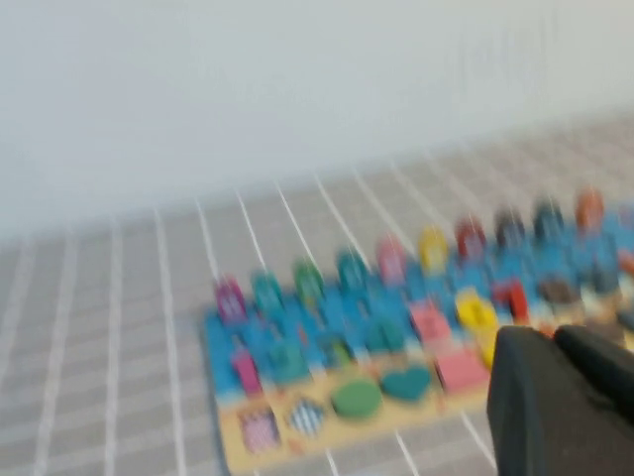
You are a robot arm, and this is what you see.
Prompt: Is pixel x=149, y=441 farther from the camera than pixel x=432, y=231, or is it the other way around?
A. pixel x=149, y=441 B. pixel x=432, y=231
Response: B

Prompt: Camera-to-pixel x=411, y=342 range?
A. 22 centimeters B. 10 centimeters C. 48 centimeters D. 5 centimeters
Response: C

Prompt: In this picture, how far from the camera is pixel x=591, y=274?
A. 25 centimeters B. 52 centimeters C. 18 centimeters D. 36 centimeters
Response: B

